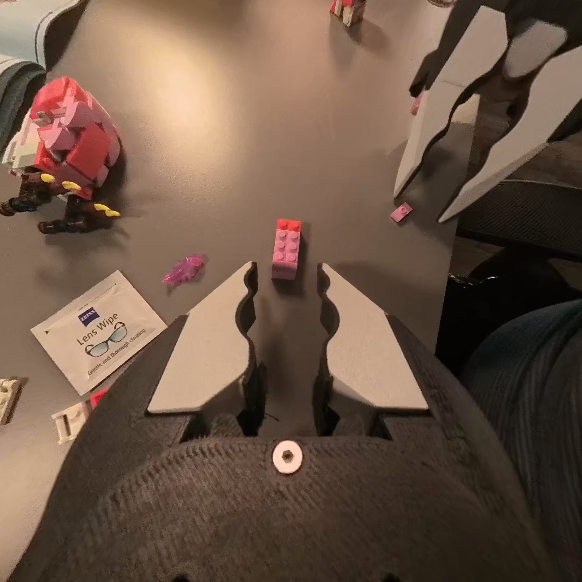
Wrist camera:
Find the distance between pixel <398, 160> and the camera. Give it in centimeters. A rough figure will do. 20 cm
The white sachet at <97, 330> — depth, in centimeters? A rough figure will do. 14 cm
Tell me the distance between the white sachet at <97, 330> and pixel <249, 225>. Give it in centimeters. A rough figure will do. 11 cm
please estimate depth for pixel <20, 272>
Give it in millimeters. 150 mm
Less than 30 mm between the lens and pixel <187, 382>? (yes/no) No
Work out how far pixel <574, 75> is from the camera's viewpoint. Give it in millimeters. 127 mm
